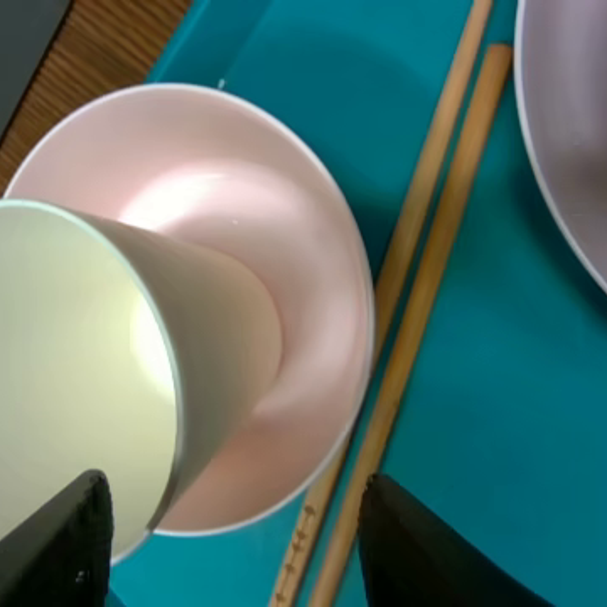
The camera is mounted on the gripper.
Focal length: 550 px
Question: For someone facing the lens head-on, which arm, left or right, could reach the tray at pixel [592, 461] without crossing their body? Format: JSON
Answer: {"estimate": "left"}

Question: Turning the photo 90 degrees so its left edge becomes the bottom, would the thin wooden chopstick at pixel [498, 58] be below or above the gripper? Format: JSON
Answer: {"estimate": "above"}

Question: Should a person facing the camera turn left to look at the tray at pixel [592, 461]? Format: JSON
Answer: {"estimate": "yes"}

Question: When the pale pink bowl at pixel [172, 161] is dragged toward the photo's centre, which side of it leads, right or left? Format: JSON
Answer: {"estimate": "right"}

